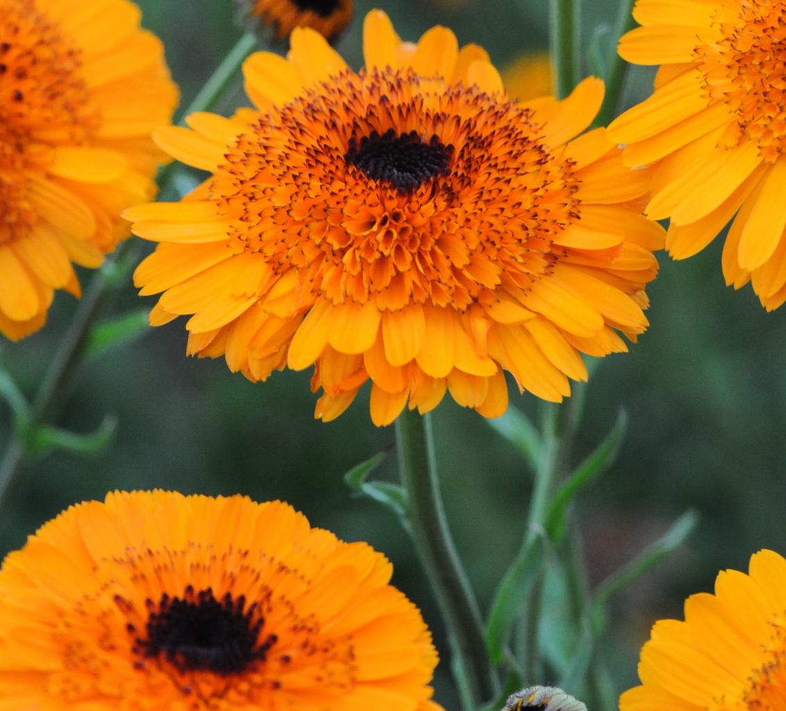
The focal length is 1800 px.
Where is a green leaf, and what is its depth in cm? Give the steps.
Position in the image: (514, 594)
Edges: (489, 655), (541, 529)
Span in pixels = sqrt((541 - 489)^2 + (655 - 529)^2) = 136 px
Actual span: about 1.9 cm
Distance = focal length * actual span / span in pixels = 1800 * 1.9 / 136 = 25.1 cm
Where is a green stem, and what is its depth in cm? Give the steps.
Position in the image: (538, 522)
Edges: (529, 678), (555, 407)
Span in pixels = sqrt((555 - 529)^2 + (678 - 407)^2) = 272 px
Actual span: about 4.3 cm
Distance = focal length * actual span / span in pixels = 1800 * 4.3 / 272 = 28.5 cm
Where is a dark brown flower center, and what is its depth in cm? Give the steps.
Position in the image: (204, 633)
Edges: (146, 628), (275, 639)
Span in pixels = sqrt((275 - 146)^2 + (639 - 628)^2) = 129 px
Actual span: about 1.6 cm
Distance = focal length * actual span / span in pixels = 1800 * 1.6 / 129 = 22.3 cm
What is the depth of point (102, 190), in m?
0.285
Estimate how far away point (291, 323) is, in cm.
24.0
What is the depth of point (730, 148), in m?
0.244
